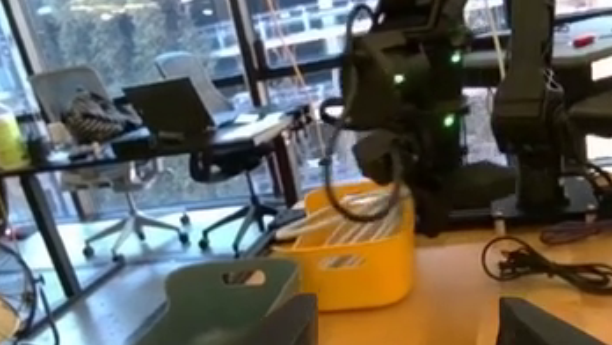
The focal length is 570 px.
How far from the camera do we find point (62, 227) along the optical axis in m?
3.859

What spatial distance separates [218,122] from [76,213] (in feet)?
6.345

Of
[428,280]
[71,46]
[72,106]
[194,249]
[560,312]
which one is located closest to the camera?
[560,312]

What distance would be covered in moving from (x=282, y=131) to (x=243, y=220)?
49.44 inches

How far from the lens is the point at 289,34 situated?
11.457ft

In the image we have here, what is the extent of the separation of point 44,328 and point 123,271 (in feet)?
2.079

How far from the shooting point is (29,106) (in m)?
4.050

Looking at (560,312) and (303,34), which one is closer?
(560,312)

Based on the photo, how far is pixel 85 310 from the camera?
2.842 meters

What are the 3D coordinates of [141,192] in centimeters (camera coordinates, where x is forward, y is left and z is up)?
(373.8, 104.3, -13.7)

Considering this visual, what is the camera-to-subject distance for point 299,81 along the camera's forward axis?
139.60 inches

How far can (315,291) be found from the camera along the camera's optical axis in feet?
1.897

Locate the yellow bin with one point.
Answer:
[350, 247]

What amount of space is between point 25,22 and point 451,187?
13.300 ft

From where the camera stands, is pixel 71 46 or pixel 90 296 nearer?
pixel 90 296

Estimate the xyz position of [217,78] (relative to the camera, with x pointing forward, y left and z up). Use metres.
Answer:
(3.677, 0.545, 0.581)

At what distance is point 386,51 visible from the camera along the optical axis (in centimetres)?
48.4

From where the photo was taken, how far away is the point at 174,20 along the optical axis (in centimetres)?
364.9
